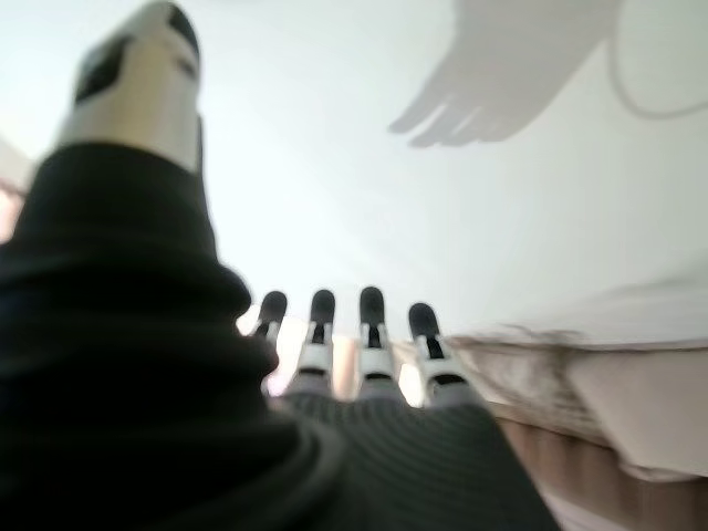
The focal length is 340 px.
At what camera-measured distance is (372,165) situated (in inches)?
12.06

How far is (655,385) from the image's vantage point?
25.89 inches

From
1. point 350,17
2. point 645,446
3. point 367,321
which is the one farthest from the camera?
point 645,446

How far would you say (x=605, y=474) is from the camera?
0.98 meters

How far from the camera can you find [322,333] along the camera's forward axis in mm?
118

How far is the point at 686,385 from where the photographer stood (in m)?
0.61

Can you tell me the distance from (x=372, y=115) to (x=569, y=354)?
0.85 m

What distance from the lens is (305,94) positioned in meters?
0.26

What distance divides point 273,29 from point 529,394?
1032mm

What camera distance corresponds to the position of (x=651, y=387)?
2.182ft

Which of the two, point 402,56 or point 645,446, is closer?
point 402,56

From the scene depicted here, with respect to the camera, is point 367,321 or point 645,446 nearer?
point 367,321

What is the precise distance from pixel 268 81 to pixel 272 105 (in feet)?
0.07

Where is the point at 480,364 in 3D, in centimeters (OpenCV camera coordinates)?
(44.7, 36.6, 102.1)

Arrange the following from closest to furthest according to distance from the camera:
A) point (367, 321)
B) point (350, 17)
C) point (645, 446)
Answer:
point (367, 321), point (350, 17), point (645, 446)

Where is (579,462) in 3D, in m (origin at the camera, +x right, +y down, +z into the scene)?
(0.762, 0.680, 1.059)

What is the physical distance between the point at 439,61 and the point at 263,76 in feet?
0.41

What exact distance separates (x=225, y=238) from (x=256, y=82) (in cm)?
28.2

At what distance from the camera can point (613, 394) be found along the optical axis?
73.5 cm

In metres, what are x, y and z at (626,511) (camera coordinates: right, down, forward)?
(0.788, 0.720, 0.909)

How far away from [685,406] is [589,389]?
0.578ft

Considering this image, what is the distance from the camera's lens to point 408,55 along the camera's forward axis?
225mm

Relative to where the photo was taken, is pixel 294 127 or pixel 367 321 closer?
pixel 367 321
